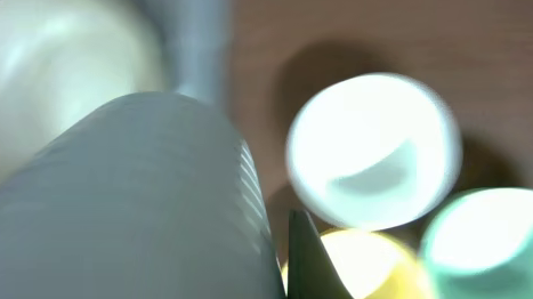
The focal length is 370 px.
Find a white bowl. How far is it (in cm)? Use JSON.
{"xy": [373, 150], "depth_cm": 33.2}
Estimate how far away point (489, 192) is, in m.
0.31
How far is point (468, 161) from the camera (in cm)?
32.1
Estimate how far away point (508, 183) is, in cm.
31.6
